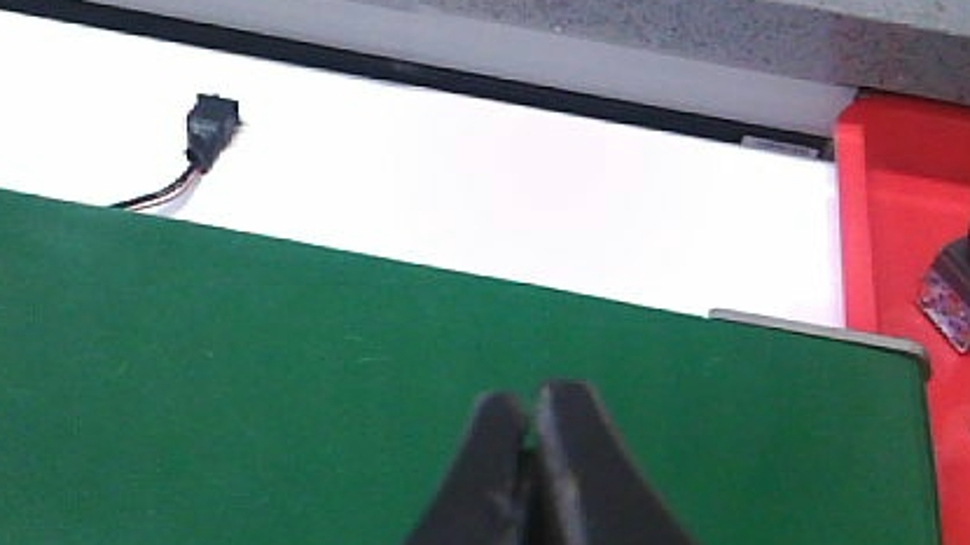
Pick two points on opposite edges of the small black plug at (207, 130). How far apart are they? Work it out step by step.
Actual span ≈ 3.4 cm
Edge pixels: (190, 161), (225, 100)
Span in pixels = sqrt((225 - 190)^2 + (161 - 100)^2) = 70 px
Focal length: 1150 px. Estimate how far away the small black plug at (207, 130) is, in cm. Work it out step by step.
Depth = focal length * actual span / span in pixels = 1150 * 3.4 / 70 = 55.9 cm
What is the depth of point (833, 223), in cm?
55.0
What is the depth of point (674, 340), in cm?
40.1
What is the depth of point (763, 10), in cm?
51.7
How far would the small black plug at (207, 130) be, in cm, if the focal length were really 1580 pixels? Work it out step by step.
Depth = focal length * actual span / span in pixels = 1580 * 3.4 / 70 = 76.7 cm
